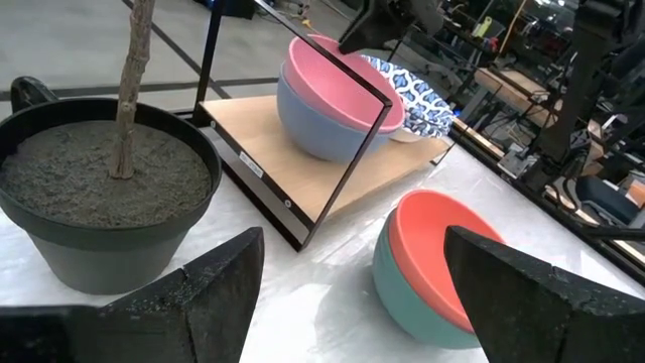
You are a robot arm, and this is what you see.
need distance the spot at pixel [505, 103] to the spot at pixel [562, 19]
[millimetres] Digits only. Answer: 1811
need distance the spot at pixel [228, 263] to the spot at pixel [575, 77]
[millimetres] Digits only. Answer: 643
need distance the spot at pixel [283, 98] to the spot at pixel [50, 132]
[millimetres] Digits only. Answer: 184
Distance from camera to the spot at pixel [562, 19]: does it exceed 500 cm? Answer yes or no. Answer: No.
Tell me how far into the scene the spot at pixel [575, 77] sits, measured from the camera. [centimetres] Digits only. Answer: 51.9
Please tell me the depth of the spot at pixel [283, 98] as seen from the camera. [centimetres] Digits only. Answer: 32.0
